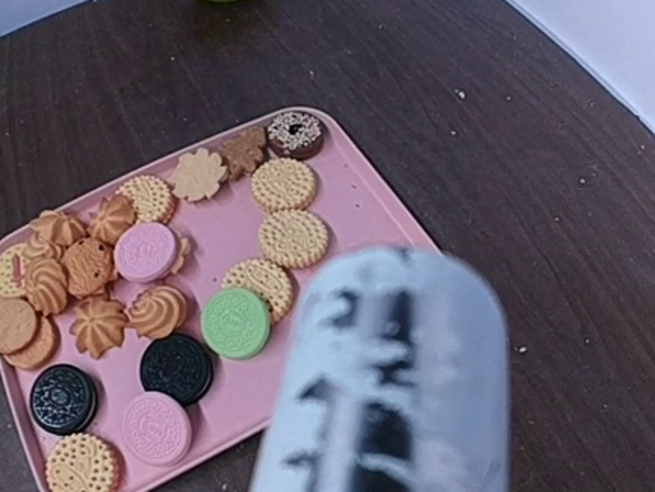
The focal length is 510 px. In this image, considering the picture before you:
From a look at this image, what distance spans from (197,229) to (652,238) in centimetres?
37.4

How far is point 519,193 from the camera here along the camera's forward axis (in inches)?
15.70

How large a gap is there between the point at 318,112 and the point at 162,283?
7.36 inches

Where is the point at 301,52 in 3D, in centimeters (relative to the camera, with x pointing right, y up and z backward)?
(-2.8, 19.0, -48.2)

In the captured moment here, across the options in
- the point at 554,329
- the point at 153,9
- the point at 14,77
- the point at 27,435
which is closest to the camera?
the point at 27,435

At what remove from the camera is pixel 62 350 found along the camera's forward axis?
31.2 centimetres

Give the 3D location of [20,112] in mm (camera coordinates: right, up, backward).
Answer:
(-305, 133, -436)

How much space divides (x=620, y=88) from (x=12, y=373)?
24.95 inches

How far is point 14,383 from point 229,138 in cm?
24.5

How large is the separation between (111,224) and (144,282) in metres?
0.054

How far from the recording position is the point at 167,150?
0.409 m

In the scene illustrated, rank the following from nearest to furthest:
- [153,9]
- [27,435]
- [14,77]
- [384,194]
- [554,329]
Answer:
[27,435] → [554,329] → [384,194] → [14,77] → [153,9]

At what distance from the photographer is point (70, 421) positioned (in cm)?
27.5

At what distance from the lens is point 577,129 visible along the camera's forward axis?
1.462ft

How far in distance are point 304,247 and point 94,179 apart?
19.2 cm

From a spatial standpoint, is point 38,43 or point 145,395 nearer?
point 145,395

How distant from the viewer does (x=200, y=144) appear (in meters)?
0.394

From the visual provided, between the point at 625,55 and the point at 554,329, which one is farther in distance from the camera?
the point at 625,55

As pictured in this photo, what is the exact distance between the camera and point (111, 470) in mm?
263

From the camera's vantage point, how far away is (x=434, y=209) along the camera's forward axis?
385 mm

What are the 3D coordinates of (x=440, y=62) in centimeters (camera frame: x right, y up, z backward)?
(11.0, 18.5, -48.5)

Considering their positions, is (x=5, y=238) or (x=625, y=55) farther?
(x=625, y=55)

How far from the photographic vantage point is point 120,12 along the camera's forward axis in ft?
1.713
